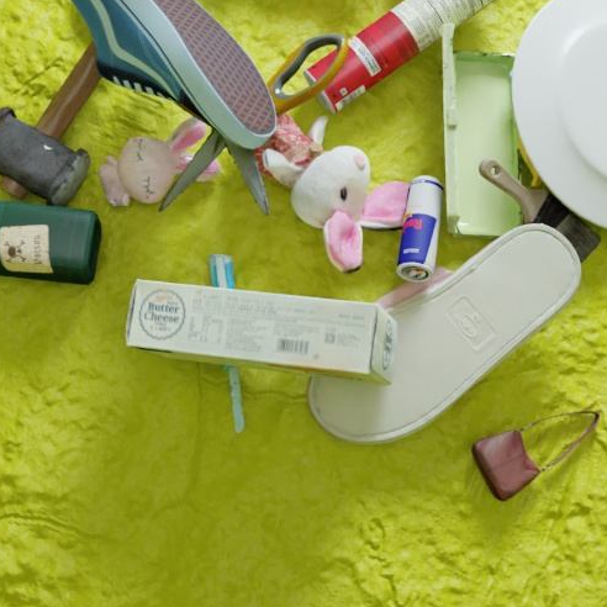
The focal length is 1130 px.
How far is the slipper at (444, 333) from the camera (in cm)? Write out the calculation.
Edges: (329, 434), (561, 233)
True size across the line of sight ≈ 27.1 cm
Size in the image = sqrt((561 - 329)^2 + (434 - 233)^2) = 307 px
Depth = focal length * true size / size in the image = 1130 * 27.1 / 307 = 99.7 cm
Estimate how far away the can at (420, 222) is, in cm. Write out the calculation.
Edges: (427, 175), (414, 281)
True size across the line of sight ≈ 9.5 cm
Size in the image = sqrt((427 - 414)^2 + (281 - 175)^2) = 107 px
Depth = focal length * true size / size in the image = 1130 * 9.5 / 107 = 100.3 cm
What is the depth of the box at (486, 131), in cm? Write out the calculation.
Edges: (452, 24), (461, 237)
True size across the line of sight ≈ 20.0 cm
Size in the image = sqrt((461 - 452)^2 + (237 - 24)^2) = 213 px
Depth = focal length * true size / size in the image = 1130 * 20.0 / 213 = 106.1 cm
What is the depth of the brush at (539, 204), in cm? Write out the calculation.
Edges: (481, 162), (592, 252)
True size across the line of sight ≈ 13.0 cm
Size in the image = sqrt((592 - 481)^2 + (252 - 162)^2) = 143 px
Depth = focal length * true size / size in the image = 1130 * 13.0 / 143 = 102.7 cm
